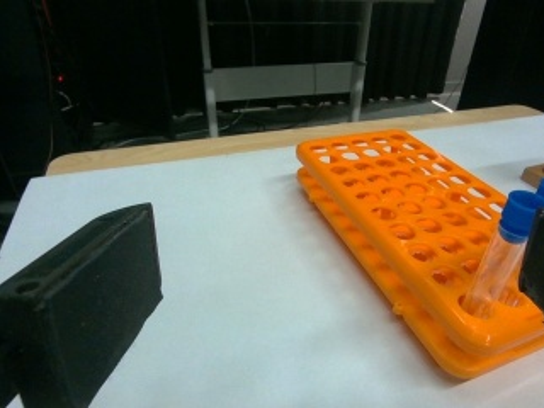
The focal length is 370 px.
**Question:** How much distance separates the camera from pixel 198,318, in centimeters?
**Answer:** 24.5

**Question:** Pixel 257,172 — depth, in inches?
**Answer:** 16.0

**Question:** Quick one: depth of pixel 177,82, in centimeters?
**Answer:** 213.6

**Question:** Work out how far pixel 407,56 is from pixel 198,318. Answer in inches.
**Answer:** 100.7

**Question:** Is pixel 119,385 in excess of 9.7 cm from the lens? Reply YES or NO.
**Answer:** YES

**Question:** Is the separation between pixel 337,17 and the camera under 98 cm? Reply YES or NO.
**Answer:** NO

